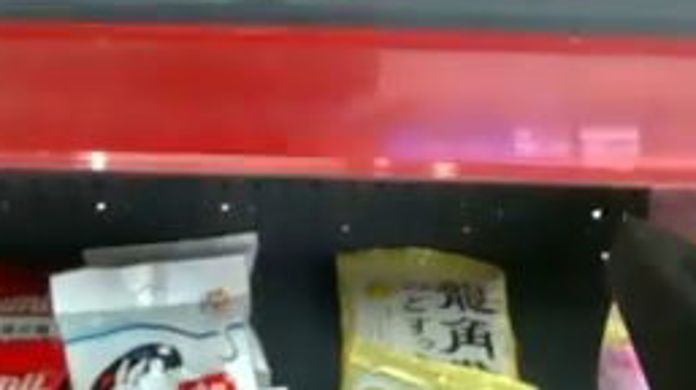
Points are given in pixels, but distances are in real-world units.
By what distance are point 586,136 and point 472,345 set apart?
17.21 inches

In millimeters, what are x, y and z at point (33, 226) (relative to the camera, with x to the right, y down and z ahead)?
(-254, 25, 693)

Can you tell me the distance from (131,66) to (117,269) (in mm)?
414

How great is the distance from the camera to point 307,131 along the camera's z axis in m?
0.25

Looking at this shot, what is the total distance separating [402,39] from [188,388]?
0.40m

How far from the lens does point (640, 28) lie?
25.5 centimetres

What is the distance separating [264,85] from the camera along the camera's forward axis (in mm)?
245

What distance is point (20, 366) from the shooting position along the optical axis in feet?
1.90

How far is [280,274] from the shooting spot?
72.7cm

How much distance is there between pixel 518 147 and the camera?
26.0 centimetres

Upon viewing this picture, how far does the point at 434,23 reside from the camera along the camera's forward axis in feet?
0.82

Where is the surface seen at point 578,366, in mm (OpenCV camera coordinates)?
(168, 131, 699)

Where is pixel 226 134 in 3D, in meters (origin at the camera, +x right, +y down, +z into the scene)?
(-0.034, -0.016, 0.248)

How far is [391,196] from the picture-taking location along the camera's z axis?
0.71 metres

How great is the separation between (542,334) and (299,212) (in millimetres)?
209

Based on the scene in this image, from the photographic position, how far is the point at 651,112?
26.2cm

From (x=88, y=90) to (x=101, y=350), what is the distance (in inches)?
15.48

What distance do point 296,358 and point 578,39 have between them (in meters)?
0.45
